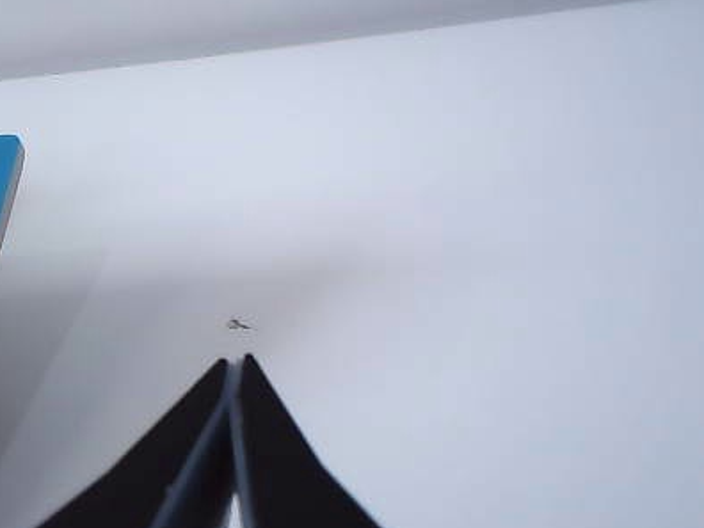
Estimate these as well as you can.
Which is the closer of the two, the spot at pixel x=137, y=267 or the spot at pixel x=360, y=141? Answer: spot at pixel x=137, y=267
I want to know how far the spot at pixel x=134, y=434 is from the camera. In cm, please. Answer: 25.5
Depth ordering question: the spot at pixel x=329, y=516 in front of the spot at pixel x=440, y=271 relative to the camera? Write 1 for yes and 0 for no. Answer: 1
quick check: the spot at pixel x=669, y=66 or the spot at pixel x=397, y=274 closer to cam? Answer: spot at pixel x=397, y=274
